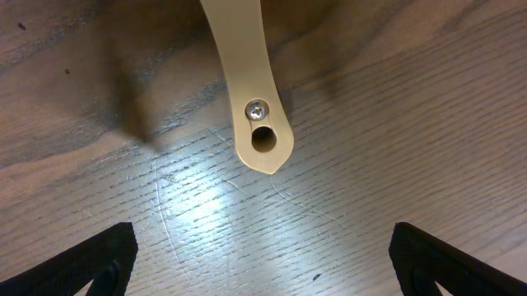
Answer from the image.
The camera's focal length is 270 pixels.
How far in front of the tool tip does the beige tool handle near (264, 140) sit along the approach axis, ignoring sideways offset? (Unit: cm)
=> Approx. 3.3 centimeters.
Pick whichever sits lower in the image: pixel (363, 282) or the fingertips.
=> Pixel (363, 282).
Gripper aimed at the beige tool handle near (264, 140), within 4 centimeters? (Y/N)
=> Y.
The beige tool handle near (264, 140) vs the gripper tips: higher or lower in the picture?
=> Higher.
